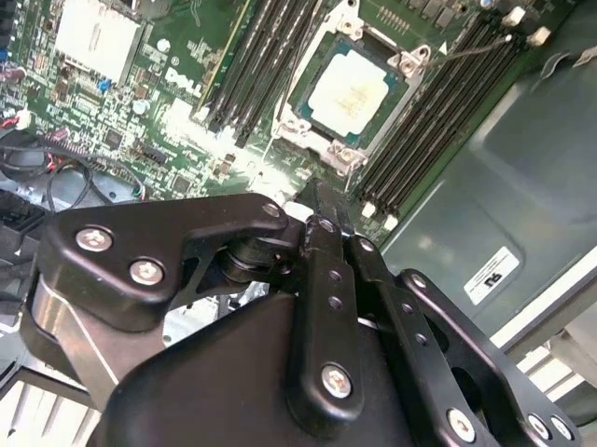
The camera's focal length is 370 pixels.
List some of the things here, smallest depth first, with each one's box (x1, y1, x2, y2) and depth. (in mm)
- black memory slot: [210, 0, 280, 128]; 239 mm
- black memory slot: [380, 47, 516, 212]; 245 mm
- black memory slot: [237, 0, 317, 147]; 248 mm
- black memory slot: [373, 28, 493, 203]; 257 mm
- green motherboard: [0, 0, 574, 244]; 259 mm
- black cable: [46, 159, 93, 213]; 283 mm

